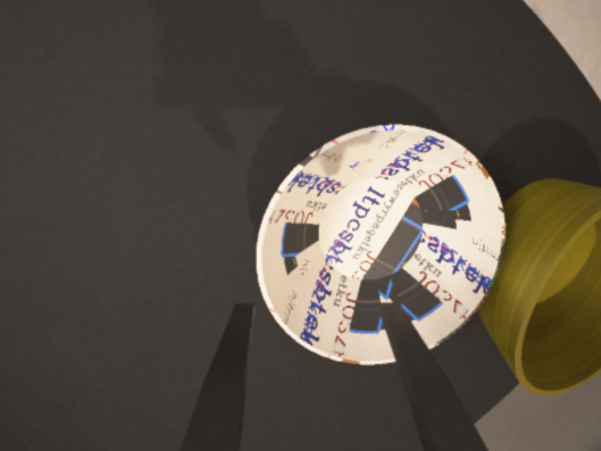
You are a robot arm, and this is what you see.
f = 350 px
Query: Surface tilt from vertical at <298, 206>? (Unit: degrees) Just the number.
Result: 36
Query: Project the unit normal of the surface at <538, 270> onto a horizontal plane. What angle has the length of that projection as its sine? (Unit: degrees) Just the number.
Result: 89
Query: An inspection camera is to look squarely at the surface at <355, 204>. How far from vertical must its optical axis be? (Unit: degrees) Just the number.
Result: 0
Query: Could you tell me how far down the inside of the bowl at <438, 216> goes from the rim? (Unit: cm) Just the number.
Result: 4.6
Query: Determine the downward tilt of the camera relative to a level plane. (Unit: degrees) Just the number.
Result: 71
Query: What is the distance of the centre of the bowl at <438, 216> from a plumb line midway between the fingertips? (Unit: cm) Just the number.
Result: 4.2
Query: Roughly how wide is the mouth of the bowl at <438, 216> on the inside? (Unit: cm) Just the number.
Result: 13.3
